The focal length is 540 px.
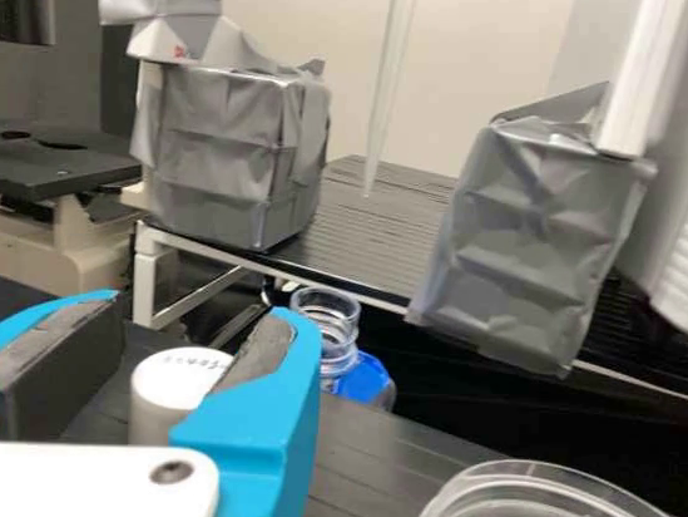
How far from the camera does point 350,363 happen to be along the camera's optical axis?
10.35 inches

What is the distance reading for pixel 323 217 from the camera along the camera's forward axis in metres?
0.489

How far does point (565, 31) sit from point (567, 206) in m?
0.337

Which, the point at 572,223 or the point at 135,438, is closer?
the point at 135,438

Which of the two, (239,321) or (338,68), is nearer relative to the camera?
(239,321)

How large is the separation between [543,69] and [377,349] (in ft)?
1.564

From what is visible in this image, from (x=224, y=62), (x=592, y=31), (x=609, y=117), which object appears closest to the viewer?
(x=609, y=117)

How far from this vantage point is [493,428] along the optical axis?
0.519 m

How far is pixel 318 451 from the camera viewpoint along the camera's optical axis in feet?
0.664

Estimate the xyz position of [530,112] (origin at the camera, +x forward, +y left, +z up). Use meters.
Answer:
(0.328, -0.111, 0.086)

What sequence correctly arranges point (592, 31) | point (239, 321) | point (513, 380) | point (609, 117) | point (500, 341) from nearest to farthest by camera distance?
point (609, 117)
point (500, 341)
point (592, 31)
point (513, 380)
point (239, 321)

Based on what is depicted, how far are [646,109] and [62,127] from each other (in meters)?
0.489

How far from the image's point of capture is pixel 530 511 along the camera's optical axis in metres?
0.185

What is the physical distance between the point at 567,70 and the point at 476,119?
31.4 centimetres

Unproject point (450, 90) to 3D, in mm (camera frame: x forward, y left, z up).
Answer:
(813, -156, 246)

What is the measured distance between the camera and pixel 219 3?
0.366m

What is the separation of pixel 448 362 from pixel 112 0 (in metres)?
0.411

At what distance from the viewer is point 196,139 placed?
0.358 meters

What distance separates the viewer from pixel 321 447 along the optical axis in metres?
0.204

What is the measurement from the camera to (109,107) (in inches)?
43.22

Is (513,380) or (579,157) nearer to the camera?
(579,157)

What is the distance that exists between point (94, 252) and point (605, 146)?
35.5 cm

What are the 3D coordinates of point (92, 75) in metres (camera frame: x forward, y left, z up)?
(1.093, 0.490, 0.355)
